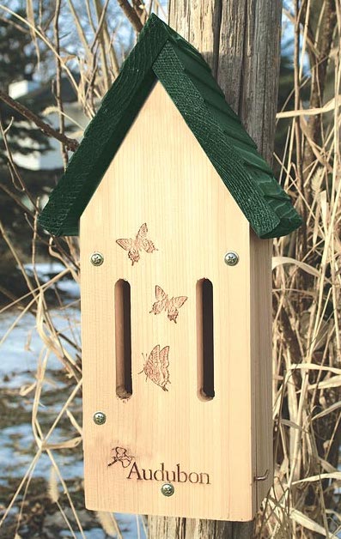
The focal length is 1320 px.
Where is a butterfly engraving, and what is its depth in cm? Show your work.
Position in the image: (157, 366)
Edge pixels: (157, 344), (164, 390)
Size in pixels = sqrt((164 - 157)**2 + (390 - 344)**2) = 47 px
Real size ~ 2.8 cm
Distance from the camera = focal length * real size / size in pixels = 1320 * 2.8 / 47 = 78.6 cm
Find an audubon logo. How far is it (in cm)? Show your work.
Position in the image: (157, 472)
Edge pixels: (111, 460), (210, 483)
Size in pixels = sqrt((210 - 111)**2 + (483 - 460)**2) = 102 px
Real size ~ 6.1 cm
Distance from the camera = focal length * real size / size in pixels = 1320 * 6.1 / 102 = 78.9 cm
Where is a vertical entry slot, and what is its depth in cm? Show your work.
Position in the image: (204, 340)
Edge pixels: (204, 279), (205, 400)
Size in pixels = sqrt((205 - 204)**2 + (400 - 279)**2) = 121 px
Real size ~ 7.7 cm
Distance from the camera = focal length * real size / size in pixels = 1320 * 7.7 / 121 = 84.0 cm
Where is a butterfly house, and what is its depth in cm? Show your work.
Position in the image: (173, 290)
Edge pixels: (153, 15), (184, 513)
Size in pixels = sqrt((184 - 153)**2 + (513 - 15)**2) = 499 px
Real size ~ 29.8 cm
Distance from the camera = focal length * real size / size in pixels = 1320 * 29.8 / 499 = 78.8 cm
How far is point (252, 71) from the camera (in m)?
0.857
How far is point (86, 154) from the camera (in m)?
0.793
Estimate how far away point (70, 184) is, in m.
0.797
